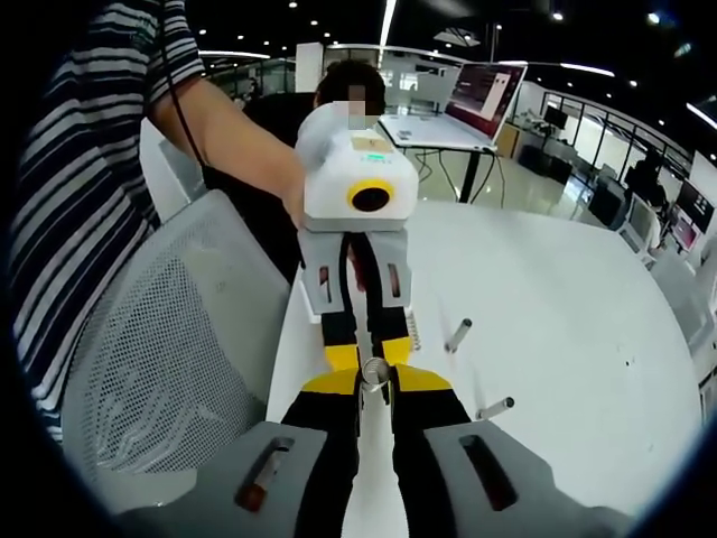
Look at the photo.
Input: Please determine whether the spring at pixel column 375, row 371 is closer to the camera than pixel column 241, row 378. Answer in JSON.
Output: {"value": true}
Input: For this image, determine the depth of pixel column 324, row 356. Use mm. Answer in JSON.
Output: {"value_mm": 253}
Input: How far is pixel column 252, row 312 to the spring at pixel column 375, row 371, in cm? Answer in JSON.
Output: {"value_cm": 19.4}
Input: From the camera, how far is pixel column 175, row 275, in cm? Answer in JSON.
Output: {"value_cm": 16.6}
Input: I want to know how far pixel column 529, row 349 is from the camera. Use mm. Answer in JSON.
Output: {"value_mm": 258}
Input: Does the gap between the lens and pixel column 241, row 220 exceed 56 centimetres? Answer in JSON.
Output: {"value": false}
